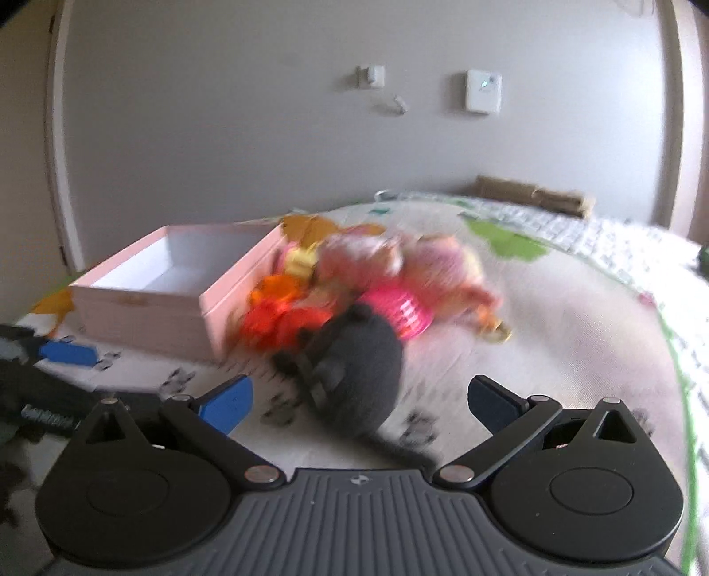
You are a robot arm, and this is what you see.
The estimated distance from the surface at (549, 439) to the surface at (320, 64) is 1250 mm.
The surface at (562, 511) and the surface at (618, 380) are 298 mm apart.
The picture puts the surface at (320, 64) at a depth of 948 mm.
The estimated depth of the surface at (434, 304) from the camera is 298 mm.
The real-world distance between the surface at (434, 304) and the surface at (444, 339) is approximately 39 mm.
Measured from the camera, the farther of the surface at (562, 511) and the surface at (549, 439) is the surface at (549, 439).
The surface at (88, 330) sits 280 mm from the camera.
